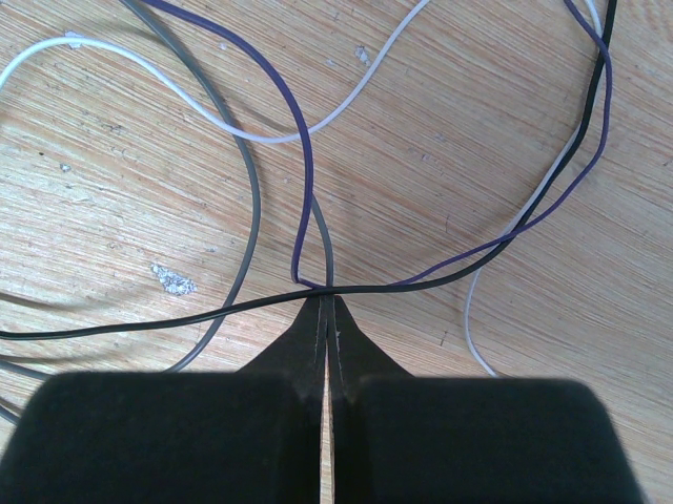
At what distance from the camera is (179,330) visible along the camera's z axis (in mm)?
163

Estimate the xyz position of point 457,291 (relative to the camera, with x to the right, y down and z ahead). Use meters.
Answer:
(0.051, 0.016, 0.177)

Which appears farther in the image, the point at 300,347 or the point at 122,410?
the point at 300,347

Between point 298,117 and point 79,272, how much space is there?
0.098m

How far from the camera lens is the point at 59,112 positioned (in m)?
0.133

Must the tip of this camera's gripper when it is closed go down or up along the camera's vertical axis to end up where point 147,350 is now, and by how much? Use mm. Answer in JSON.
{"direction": "down", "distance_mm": 20}

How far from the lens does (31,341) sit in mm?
155

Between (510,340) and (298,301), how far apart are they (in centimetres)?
10.0

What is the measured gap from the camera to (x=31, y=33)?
0.125 meters

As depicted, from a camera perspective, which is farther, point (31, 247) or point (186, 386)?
point (31, 247)

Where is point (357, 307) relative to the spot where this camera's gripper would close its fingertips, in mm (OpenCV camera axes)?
(13, 4, 23)

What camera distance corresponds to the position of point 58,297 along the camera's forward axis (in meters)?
0.151

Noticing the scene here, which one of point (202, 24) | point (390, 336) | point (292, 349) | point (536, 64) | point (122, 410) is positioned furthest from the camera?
point (390, 336)

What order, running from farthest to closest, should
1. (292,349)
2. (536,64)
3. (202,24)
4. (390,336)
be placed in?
(390,336) → (536,64) → (202,24) → (292,349)

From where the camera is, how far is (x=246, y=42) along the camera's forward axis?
5.30 inches

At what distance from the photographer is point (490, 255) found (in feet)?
0.570

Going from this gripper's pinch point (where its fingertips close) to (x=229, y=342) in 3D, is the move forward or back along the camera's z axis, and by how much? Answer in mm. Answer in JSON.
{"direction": "forward", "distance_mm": 19}

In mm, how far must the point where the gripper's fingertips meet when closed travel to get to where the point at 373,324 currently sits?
36

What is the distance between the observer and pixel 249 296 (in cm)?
16.3

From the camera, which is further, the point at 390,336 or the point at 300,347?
the point at 390,336

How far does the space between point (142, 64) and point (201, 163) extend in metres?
0.035

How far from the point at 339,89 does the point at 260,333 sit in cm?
9.9

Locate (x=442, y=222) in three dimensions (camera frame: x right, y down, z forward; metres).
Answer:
(0.041, -0.013, 0.166)

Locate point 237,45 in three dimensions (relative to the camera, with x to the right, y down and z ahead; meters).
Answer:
(-0.033, -0.069, 0.135)

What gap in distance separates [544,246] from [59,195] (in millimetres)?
189

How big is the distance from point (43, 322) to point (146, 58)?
4.09 inches

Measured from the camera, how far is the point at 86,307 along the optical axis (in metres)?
0.154
